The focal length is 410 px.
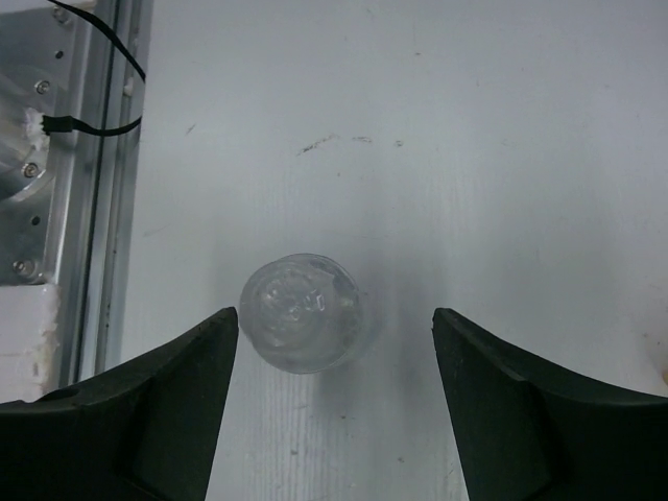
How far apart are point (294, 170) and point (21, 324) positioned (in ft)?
0.602

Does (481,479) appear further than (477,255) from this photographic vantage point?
No

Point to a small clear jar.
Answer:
[301, 310]

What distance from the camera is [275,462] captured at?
0.212 metres

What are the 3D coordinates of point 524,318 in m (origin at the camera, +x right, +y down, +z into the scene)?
(0.096, 0.034, 0.211)

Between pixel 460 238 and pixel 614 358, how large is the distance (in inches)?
3.75

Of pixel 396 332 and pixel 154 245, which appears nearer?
pixel 396 332

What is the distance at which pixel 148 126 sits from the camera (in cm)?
26.6

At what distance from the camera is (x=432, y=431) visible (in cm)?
20.6

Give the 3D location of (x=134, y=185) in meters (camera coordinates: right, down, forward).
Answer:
(-0.129, -0.043, 0.258)

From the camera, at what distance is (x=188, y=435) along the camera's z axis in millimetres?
100

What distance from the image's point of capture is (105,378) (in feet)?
0.280

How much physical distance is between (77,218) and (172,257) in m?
0.068

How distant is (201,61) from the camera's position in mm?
271

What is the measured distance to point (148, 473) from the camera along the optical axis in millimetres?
80

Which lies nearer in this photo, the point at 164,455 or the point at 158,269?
the point at 164,455

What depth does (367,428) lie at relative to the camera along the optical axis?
210 mm

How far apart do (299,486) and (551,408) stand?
179 millimetres
